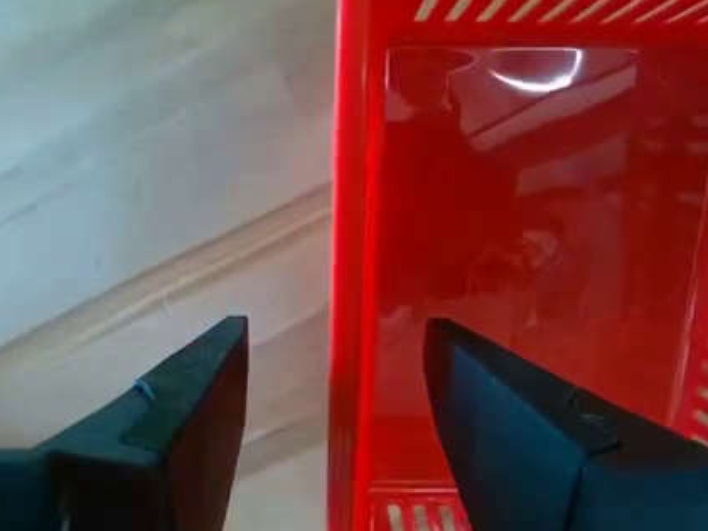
the red basket located at x=584, y=208 left-right relation to gripper: Right
in-hand camera vertical offset from the gripper axis to the red basket located at x=584, y=208: 0.016 metres up
approach-axis distance from the fingertips to the red basket located at x=584, y=208: 0.045 metres
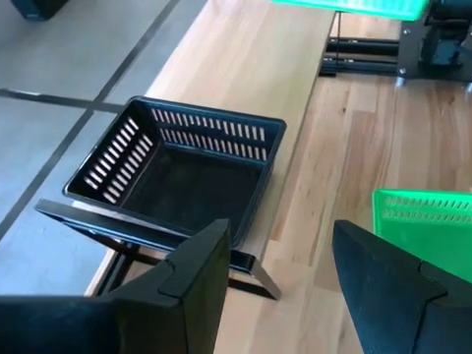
the black basket located at x=174, y=170 left-right relation to gripper: Left
approach-axis distance from the fingertips to the black basket located at x=174, y=170: 0.197 metres
